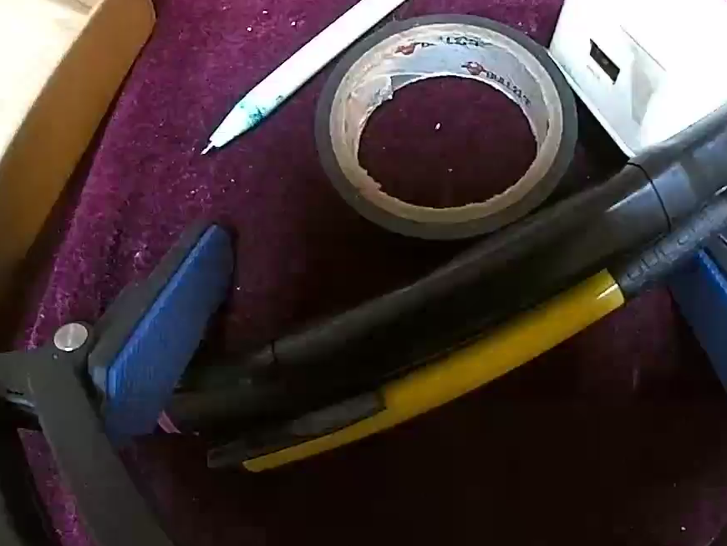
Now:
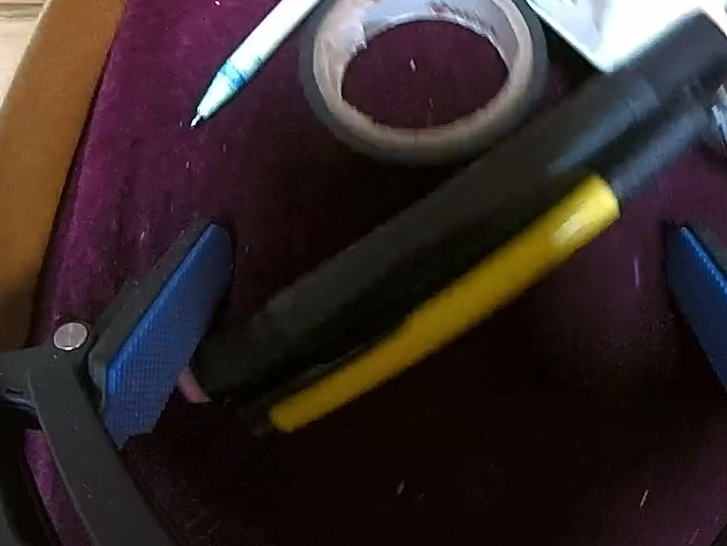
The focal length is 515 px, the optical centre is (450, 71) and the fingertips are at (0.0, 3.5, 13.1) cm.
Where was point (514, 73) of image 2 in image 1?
[540, 153]
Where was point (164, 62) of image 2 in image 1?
[187, 81]
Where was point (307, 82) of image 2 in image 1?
[321, 135]
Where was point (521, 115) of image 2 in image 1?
[538, 201]
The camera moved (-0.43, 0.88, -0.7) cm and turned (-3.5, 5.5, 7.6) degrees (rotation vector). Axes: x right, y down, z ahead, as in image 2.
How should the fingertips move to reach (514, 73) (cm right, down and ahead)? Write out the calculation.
Same point in image 1: (540, 153)
Lens distortion: small
With the camera's turn undone = (540, 153) rotated by (3.5, -5.5, -7.6) degrees = (497, 111)
Parallax in y = 111 − 73 = 38 px
Pixels from centre = 111 − 71 = 40 px
Depth = (focal length × move down − pixels from centre × move ahead) ÷ parallax = (515 × 0.88 − 40 × (-0.7)) ÷ 38 = (453.2 − (-28)) ÷ 38 = 481.2 ÷ 38 = 12.7 cm
Right of the camera = (x − centre x) × depth ÷ focal length = (514 − 450) × 12.7 ÷ 515 = 1.6 cm
Down from the camera = (y − centre y) × depth ÷ focal length = (73 − 71) × 12.7 ÷ 515 = 0.0 cm
Offset = (right, down, depth) − fingertips = (1.6, 0.0, 12.7) − (0.0, 3.5, 13.1) = (1.6, -3.5, -0.4) cm
Between the fingers? no
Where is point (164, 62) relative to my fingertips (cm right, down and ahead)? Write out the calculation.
Same point in image 1: (187, 81)
Lens distortion: too large to triangulate
Depth by eye ≈ 13.7 cm
Right of the camera ≈ -8.6 cm
Down from the camera ≈ -0.3 cm
Offset = (right, down, depth) − fingertips = (-8.6, -0.3, 13.7) − (0.0, 3.5, 13.1) = (-8.6, -3.8, 0.6) cm
Between the fingers? no
